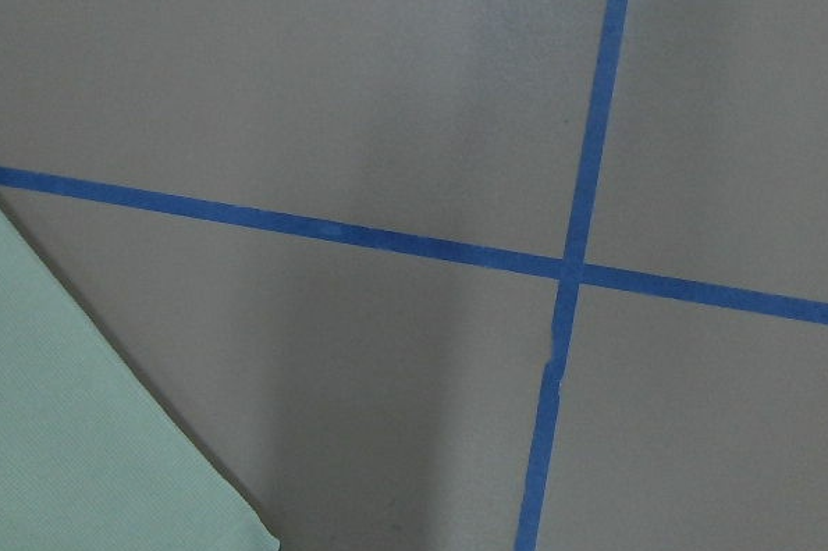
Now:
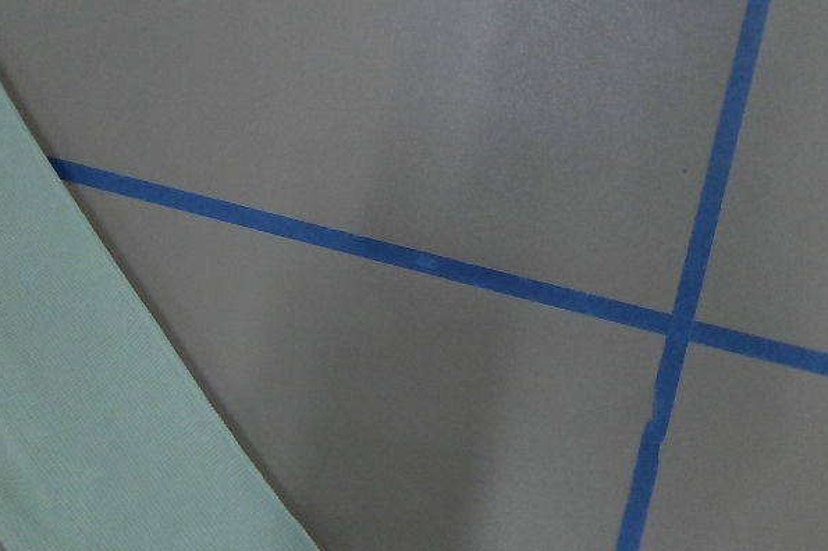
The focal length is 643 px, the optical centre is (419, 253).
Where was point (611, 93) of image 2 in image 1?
[492, 52]
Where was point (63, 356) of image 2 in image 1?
out of view
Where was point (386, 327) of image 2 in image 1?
[297, 295]
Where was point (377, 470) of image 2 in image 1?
[300, 430]
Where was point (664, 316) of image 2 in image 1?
[556, 262]
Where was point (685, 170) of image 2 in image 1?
[566, 121]
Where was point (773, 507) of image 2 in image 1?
[668, 431]
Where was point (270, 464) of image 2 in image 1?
[200, 432]
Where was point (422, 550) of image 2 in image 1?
[347, 500]
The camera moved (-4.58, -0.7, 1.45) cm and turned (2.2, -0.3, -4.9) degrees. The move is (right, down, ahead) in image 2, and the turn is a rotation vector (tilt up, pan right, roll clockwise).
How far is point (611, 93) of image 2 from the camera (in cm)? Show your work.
In image 1: (492, 52)
Lens distortion: small
Without the rotation = (492, 52) rotated by (-2.2, 0.3, 4.9) degrees = (510, 86)
Disparity in x = 510 - 611 = -101 px
Pixels from centre = 510 - 419 = 91 px
Depth = (focal length * move right - pixels from centre * move ahead) / disparity = (643 * (-4.58) - 91 * 1.45) / (-101) = (-2944.94 - 131.95) / (-101) = -3076.89 / (-101) = 30.5 cm
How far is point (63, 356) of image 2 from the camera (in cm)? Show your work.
In image 1: out of view, so can't triangulate
Depth ~ 32.5 cm
